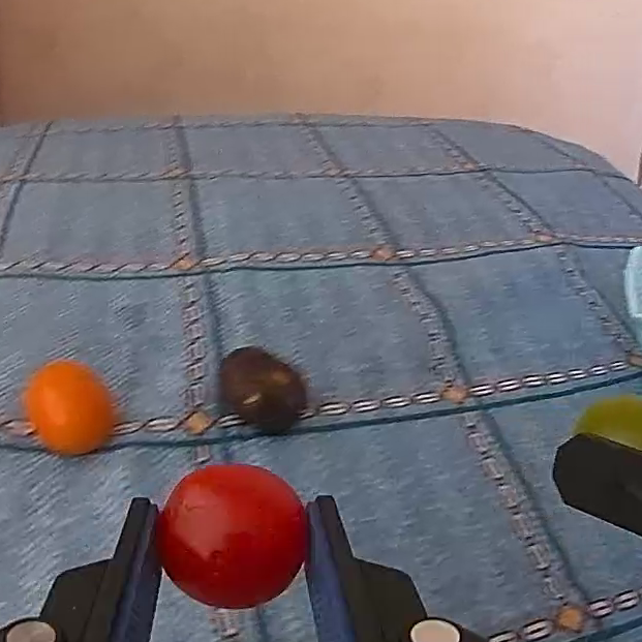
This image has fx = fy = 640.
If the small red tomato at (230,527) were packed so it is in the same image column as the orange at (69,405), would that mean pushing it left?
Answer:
yes
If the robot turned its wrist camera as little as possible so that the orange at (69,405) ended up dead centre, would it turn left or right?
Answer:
left
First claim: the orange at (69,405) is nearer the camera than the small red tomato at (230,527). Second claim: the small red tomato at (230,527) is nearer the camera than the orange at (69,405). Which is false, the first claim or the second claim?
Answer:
the first claim
